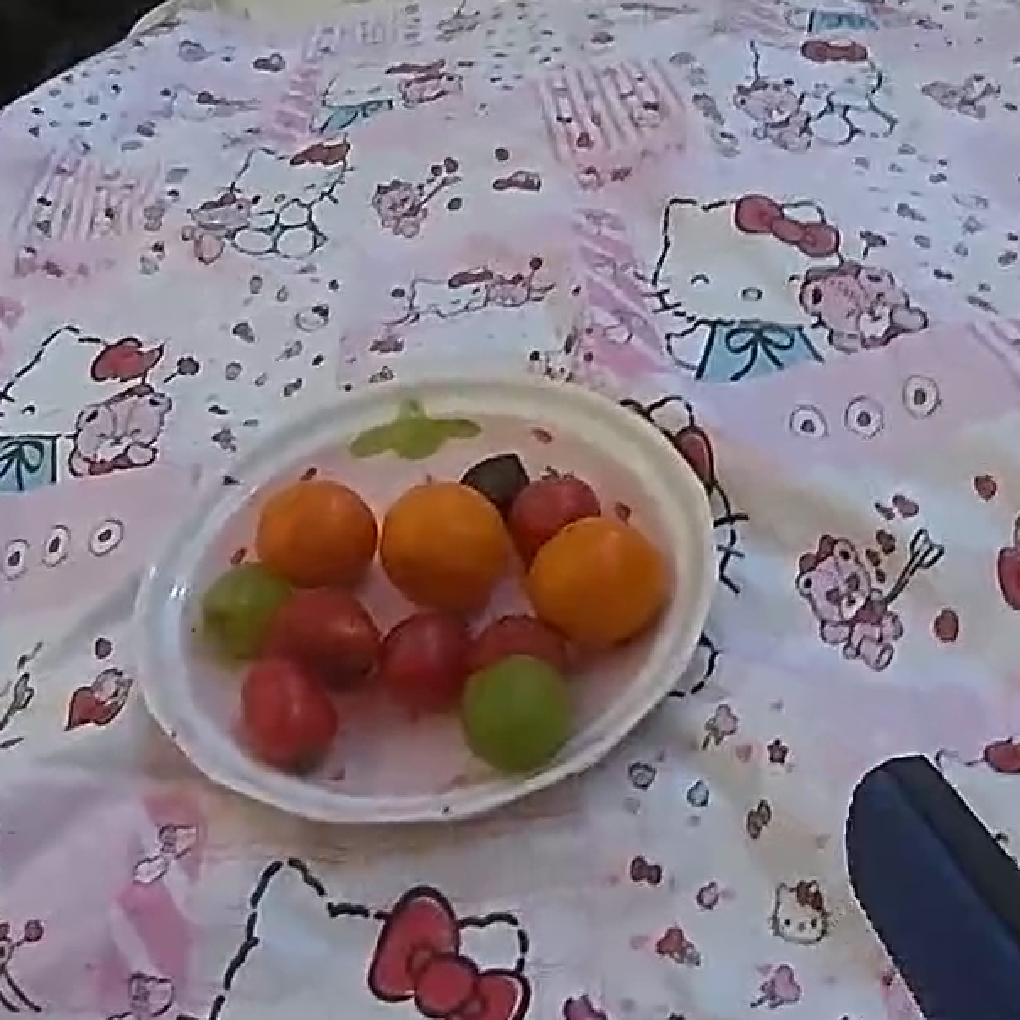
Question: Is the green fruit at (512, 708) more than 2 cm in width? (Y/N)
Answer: Y

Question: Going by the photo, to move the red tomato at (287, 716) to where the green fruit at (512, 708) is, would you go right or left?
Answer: right

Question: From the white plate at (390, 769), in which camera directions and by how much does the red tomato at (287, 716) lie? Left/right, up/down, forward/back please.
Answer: 3.2 cm left, 1.7 cm up and 0.1 cm back

